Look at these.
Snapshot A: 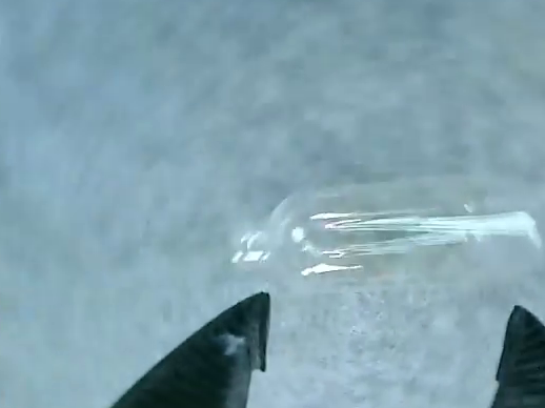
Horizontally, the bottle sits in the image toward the right.
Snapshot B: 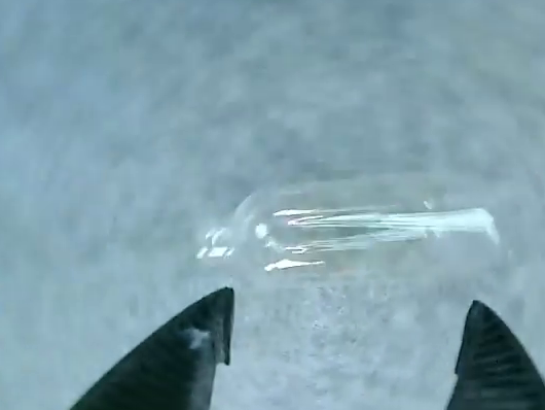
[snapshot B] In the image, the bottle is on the right.
